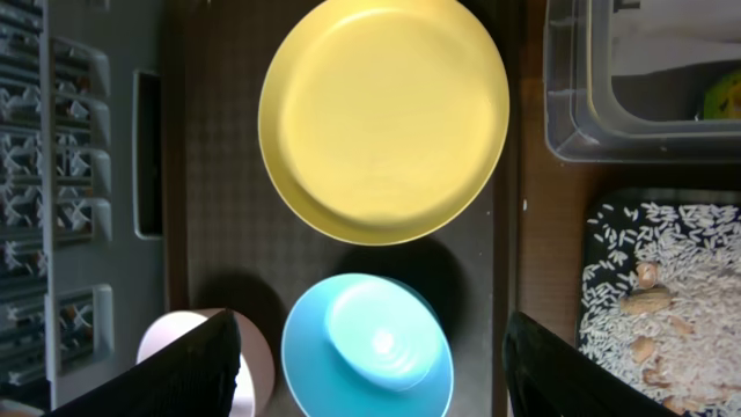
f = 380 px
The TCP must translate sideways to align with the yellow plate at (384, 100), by 12 millimetres to the right.
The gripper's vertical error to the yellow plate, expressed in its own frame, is 27 millimetres up.
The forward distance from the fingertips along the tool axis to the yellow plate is 213 millimetres.
